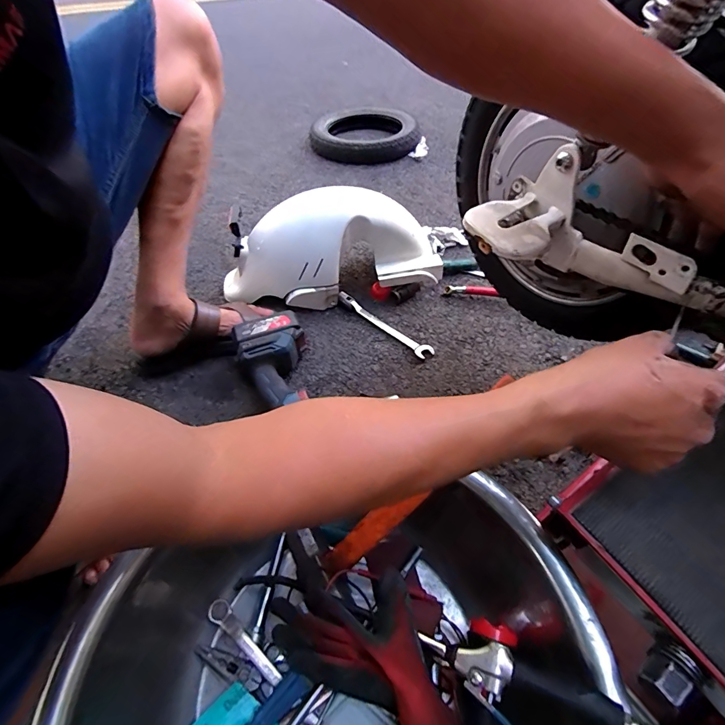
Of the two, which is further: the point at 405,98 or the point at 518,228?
the point at 405,98

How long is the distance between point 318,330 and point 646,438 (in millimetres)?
564

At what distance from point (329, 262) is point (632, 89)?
51.8cm

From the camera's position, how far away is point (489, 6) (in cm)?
23.8

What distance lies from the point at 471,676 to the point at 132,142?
2.165ft

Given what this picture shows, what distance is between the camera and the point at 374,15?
0.847ft

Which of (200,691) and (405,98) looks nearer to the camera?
(200,691)

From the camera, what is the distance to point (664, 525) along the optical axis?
30.2cm

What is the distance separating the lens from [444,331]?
28.55 inches

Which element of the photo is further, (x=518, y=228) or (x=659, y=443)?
(x=518, y=228)

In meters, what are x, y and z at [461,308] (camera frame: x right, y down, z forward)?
(0.194, -0.106, 0.762)

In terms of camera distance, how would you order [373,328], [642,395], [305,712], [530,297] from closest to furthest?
[642,395] → [305,712] → [530,297] → [373,328]

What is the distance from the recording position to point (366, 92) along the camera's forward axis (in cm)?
163.7

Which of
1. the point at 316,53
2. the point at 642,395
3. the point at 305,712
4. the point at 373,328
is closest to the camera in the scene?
the point at 642,395

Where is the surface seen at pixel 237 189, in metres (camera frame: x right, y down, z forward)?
(-0.350, -0.484, 1.090)

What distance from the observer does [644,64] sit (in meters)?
0.241

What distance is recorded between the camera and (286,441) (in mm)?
250

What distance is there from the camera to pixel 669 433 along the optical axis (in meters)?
0.245

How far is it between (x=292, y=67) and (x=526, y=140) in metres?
1.515

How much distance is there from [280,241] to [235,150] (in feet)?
2.450

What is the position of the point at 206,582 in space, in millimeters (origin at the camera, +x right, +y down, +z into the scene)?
(-193, 273, 483)

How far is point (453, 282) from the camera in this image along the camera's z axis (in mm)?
815

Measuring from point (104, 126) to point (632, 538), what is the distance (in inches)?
26.97
